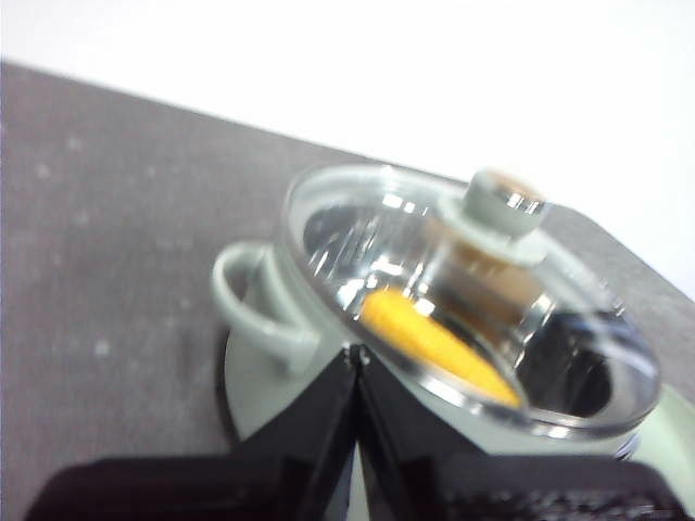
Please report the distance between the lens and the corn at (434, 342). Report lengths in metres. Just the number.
0.329
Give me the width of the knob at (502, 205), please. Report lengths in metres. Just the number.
0.043
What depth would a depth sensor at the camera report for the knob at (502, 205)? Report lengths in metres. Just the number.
0.266
